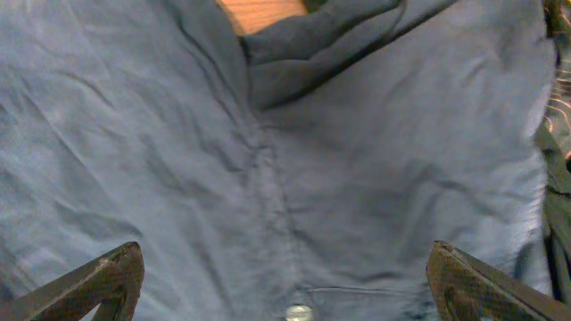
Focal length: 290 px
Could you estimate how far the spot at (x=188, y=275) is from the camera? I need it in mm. 270 millimeters
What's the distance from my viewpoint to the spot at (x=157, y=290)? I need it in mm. 266 millimeters
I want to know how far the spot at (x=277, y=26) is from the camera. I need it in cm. 30.9 centimeters
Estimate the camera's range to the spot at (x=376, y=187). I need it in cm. 29.6 centimeters
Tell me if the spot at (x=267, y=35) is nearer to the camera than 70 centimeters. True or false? true
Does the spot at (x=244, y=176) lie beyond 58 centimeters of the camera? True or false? false
